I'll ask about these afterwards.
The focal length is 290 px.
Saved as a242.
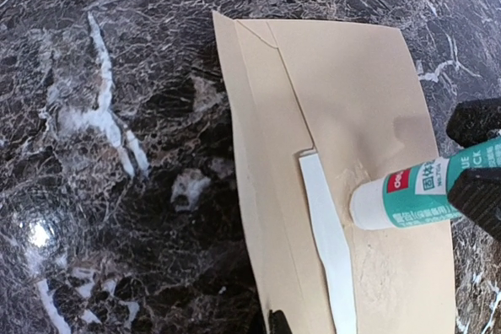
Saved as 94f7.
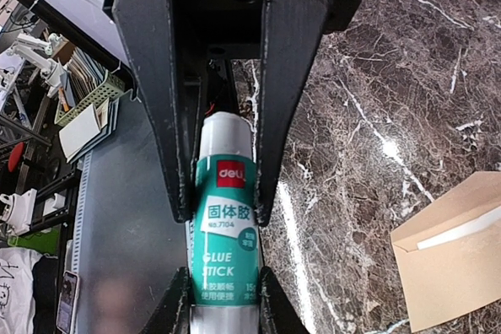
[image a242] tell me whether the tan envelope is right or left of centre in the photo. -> right
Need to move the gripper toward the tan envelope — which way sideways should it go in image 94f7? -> right
